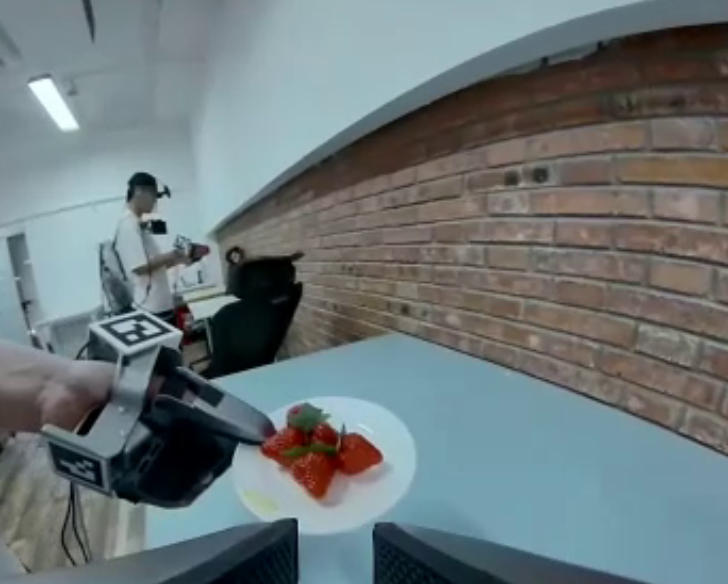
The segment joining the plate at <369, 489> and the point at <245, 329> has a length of 962 mm.
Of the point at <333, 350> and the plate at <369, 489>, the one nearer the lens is the plate at <369, 489>.
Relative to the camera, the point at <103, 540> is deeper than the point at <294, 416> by 595 mm.
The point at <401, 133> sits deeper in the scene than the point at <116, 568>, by 911 mm.
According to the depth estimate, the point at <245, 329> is 1077 mm from the camera.
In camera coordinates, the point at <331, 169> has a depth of 1333 mm.
